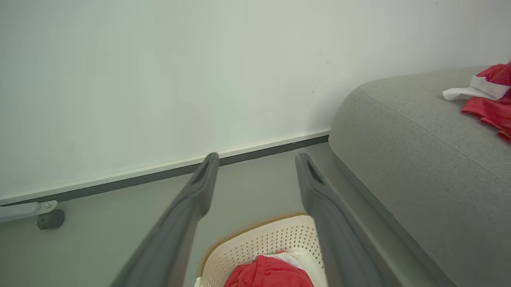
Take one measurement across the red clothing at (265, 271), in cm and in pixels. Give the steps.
Real span ≈ 16.7 cm
Opposite edges: (232, 271), (304, 271)
Span in pixels = 304 - 232 = 72 px
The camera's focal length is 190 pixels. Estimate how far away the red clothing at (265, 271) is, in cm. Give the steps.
Depth = focal length · real span / span in pixels = 190 · 16.7 / 72 = 44.1 cm
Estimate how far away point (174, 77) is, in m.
0.501
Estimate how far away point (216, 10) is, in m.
0.440
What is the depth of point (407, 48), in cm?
67.1
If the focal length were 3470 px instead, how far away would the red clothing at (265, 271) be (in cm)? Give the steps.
Depth = focal length · real span / span in pixels = 3470 · 16.7 / 72 = 804.8 cm
